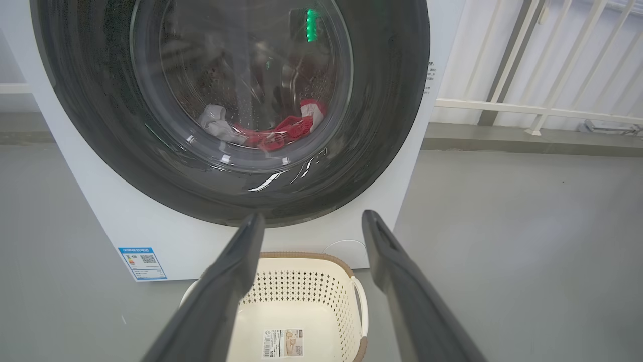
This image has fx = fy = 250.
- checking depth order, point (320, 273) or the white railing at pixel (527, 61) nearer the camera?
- Point (320, 273)
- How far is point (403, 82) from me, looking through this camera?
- ~32.8 centimeters
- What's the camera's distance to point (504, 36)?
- ~126.0 centimeters
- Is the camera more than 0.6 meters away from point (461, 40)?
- Yes
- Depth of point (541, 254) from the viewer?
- ~77.2 centimeters
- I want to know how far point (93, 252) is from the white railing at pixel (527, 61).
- ~215.9 centimeters
